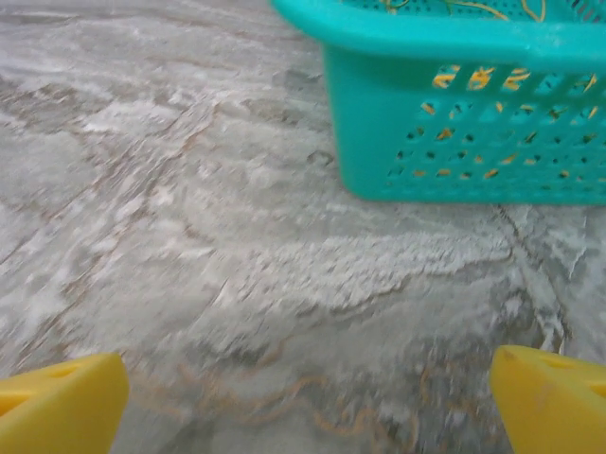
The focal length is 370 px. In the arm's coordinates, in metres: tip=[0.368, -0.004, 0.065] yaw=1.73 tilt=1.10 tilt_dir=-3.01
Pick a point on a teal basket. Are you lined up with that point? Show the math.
Teal basket: at (461, 104)
Going straight down, the gripper lands at: (301, 409)
Offset right in the picture ≈ 0.052 m
Offset up in the picture ≈ 0.078 m
Picture right, in the arm's axes = (cos(yaw), sin(yaw)) = (cos(1.73), sin(1.73)) = (-0.159, 0.987)
Picture up, in the arm's axes = (-sin(yaw), cos(yaw)) = (-0.987, -0.159)
Move = offset right * picture right + offset up * picture up = 0.052 * (-0.159, 0.987) + 0.078 * (-0.987, -0.159) = (-0.085, 0.039) m
Target = tip + move = (0.368, -0.004) + (-0.085, 0.039) = (0.283, 0.035) m
Length of the move = sqrt((-0.085)^2 + 0.039^2) = 0.094 m
Lined up (within 0.02 m)? 0.094 >= 0.02, so no
